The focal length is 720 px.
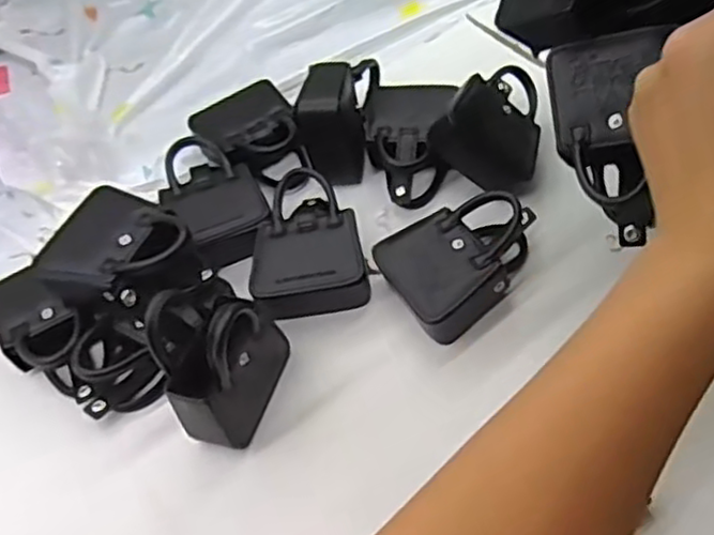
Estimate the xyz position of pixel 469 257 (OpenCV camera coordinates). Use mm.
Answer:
(74, -7, 457)

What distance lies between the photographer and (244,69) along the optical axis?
67.1 centimetres

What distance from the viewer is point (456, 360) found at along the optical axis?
45.7cm

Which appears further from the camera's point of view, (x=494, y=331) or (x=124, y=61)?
(x=124, y=61)

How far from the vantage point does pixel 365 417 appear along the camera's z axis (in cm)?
45.1

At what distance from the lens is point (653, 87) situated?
9.73 inches

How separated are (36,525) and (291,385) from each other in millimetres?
165

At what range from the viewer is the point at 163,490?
0.45 m

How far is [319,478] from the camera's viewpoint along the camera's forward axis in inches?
17.12

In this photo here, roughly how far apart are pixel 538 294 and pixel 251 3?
1.399ft

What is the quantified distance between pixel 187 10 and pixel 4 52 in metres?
0.17

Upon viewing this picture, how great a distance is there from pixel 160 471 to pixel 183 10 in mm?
474

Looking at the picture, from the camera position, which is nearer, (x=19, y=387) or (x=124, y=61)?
(x=19, y=387)

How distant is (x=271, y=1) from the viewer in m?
0.71

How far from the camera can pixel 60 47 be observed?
719 mm

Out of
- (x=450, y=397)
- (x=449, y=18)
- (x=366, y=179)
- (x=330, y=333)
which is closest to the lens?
(x=450, y=397)

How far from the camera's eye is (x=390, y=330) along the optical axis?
48.2 cm

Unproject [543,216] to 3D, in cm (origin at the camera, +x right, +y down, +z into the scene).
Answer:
(13.3, -3.6, 49.6)

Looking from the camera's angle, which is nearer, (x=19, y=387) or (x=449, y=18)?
(x=19, y=387)

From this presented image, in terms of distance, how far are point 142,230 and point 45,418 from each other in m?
0.14

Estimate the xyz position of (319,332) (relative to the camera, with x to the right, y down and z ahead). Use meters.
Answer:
(-0.023, 0.043, 0.490)

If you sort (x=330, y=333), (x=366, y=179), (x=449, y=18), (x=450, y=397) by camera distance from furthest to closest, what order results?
(x=449, y=18) > (x=366, y=179) > (x=330, y=333) > (x=450, y=397)

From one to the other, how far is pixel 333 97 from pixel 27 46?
36.6 centimetres
